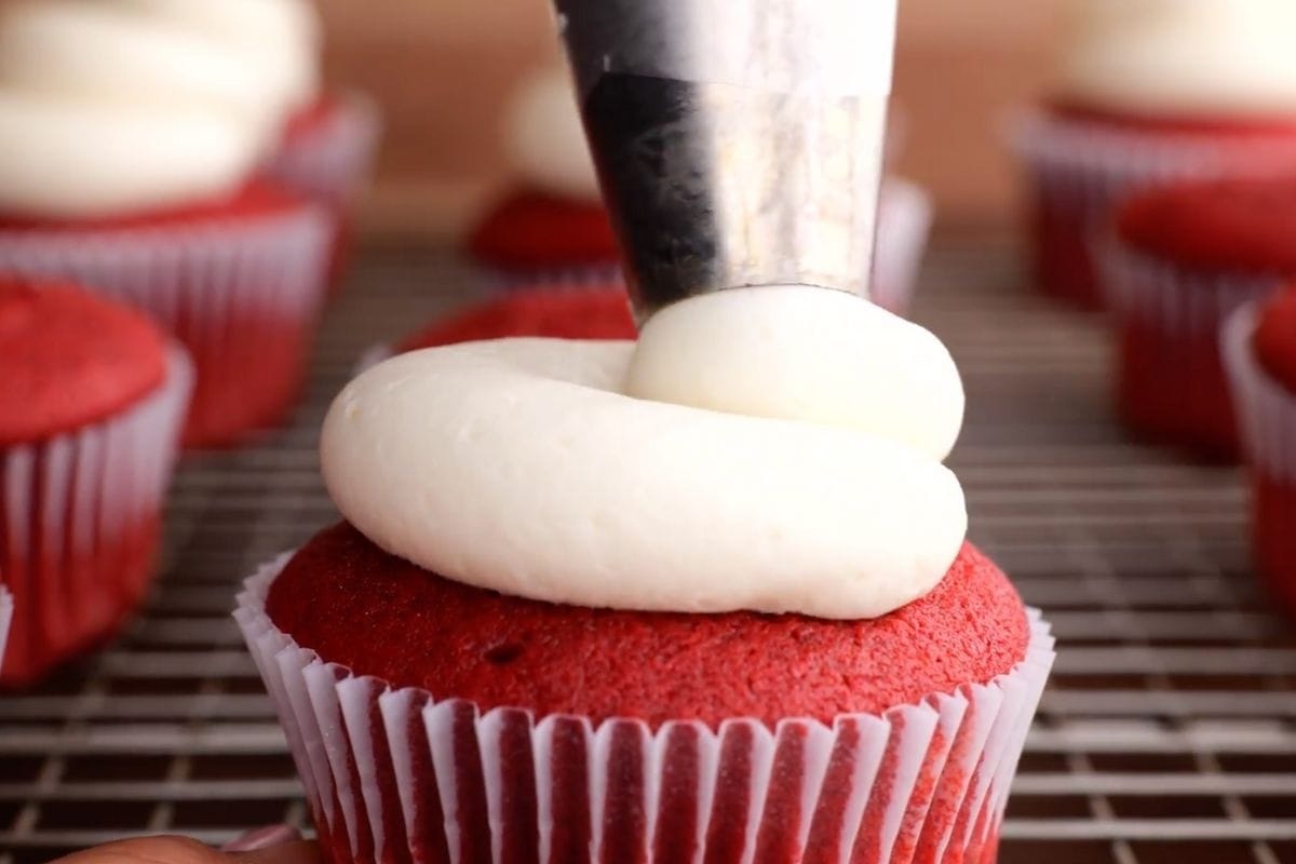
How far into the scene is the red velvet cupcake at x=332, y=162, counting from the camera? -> 522mm
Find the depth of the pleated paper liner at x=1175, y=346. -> 440mm
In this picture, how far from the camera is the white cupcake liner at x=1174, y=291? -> 437mm
